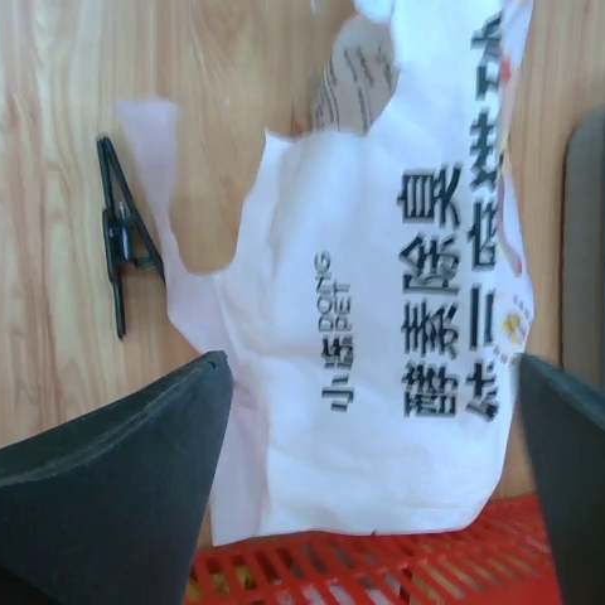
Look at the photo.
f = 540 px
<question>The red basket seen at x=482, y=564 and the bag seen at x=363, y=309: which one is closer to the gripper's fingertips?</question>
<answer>the bag</answer>
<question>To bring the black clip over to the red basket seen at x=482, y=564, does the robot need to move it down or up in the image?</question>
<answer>down</answer>
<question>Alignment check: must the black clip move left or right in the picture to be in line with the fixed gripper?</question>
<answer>right</answer>
